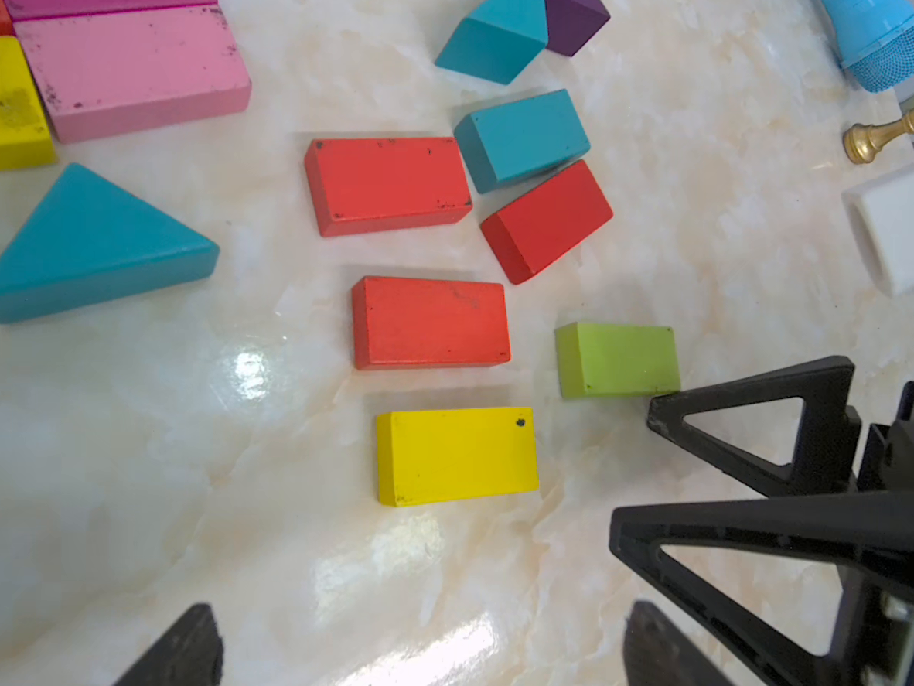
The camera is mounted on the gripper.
[request] How far above or below the gripper's pointing line does the teal brick at (522, 137) sit in the in-hand camera? I need it in centimeters. Roughly is fine. Tell me briefly.
[reply] Target offset 6 cm up.
[request] How much does the wrist need to advance for the fingertips to be even with the teal brick at (522, 137)? I need it in centimeters. Roughly is fine. Tell me briefly.
[reply] I'd say 17 cm.
[request] Compute the lateral displacement of the green brick at (610, 360) from the center of the fingertips. I need it in centimeters. Roughly is fine. Tell me briefly.
[reply] Close to 8 cm right.
[request] Which way is the teal triangle at (100, 247) from the hand, and how far along each of the hand's axes? I need it in centimeters. Roughly is fine. Use a full sentence.
[reply] The move is 8 cm left, 5 cm up and 7 cm forward.
[request] Camera-to-green brick at (610, 360) range? I need it in centimeters. Roughly is fine. Tell me briefly.
[reply] About 22 cm from the camera.
[request] Does the teal brick at (522, 137) appear on the left or right relative to the tool tip? Tell me briefly.
[reply] Right, no doubt.
